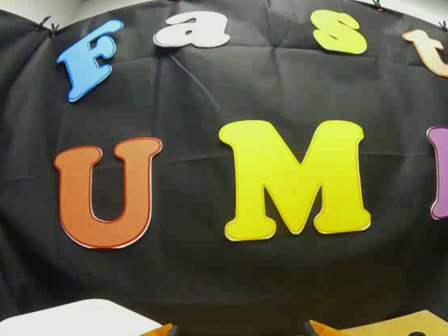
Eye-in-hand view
Camera distance of the surface at (170, 165)? 57.2 cm from the camera.
quick q: the surface at (406, 113) under 120 cm from the cam? Yes.
From where this photo was taken, how far away is the surface at (247, 273)? Looks like 50.6 cm.
Please tell me whether the surface at (104, 209) or the surface at (119, 54) is farther from the camera. The surface at (119, 54) is the farther one.
From the camera, how far is the surface at (87, 180)? Looks like 57.4 cm.
In three-dimensional space, how far apart are the surface at (247, 273) and the surface at (104, 209)? Approximately 37.0 cm.
